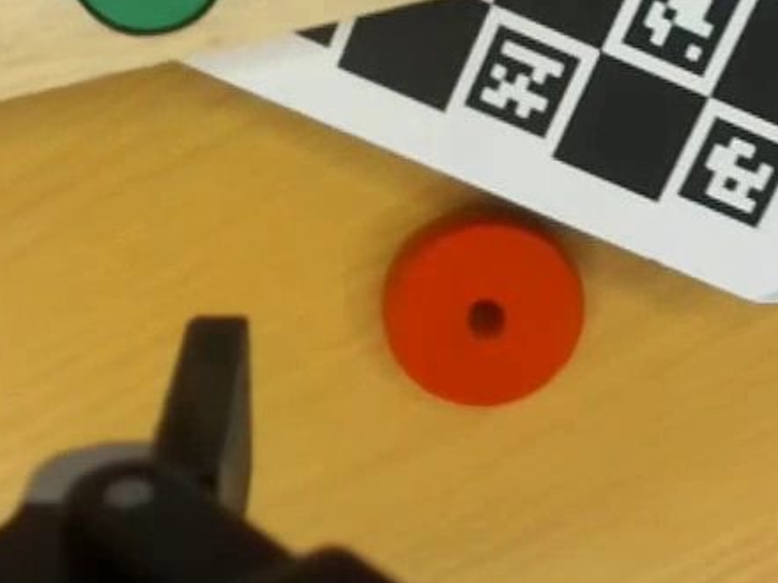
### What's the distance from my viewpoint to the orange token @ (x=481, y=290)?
Looks like 23.6 cm.

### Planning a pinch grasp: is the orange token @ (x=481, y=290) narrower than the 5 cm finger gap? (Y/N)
Y.

